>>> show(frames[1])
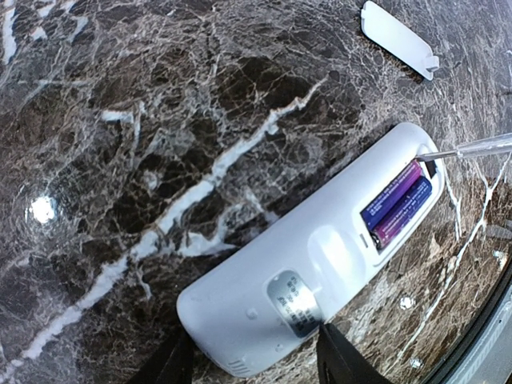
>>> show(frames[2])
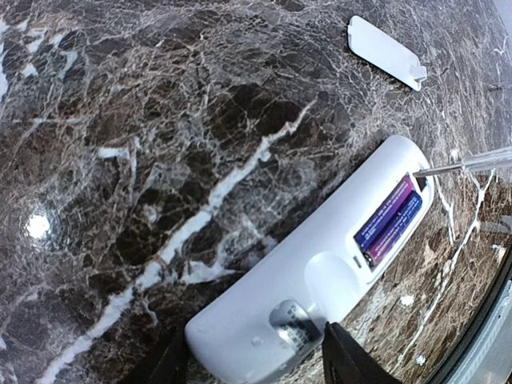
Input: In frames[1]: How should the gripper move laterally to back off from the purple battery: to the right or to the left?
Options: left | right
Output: left
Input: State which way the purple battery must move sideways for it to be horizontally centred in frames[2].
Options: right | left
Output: left
